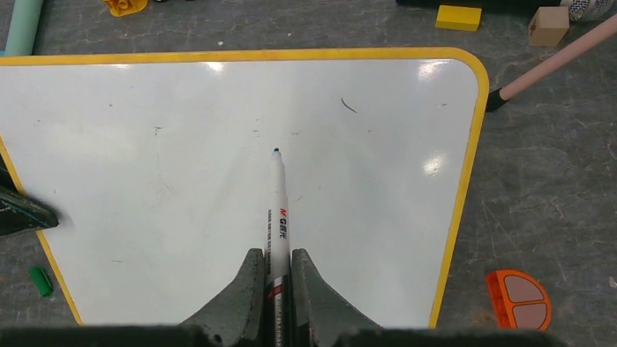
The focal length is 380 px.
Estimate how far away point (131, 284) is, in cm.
34.9
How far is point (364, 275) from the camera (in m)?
0.295
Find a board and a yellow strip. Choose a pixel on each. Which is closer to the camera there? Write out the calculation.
Board: at (137, 136), depth ≈ 28.0 cm
Yellow strip: at (404, 52), depth ≈ 22.5 cm
Depths: 22.5 < 28.0
Closer to the camera: yellow strip
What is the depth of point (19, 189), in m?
0.319
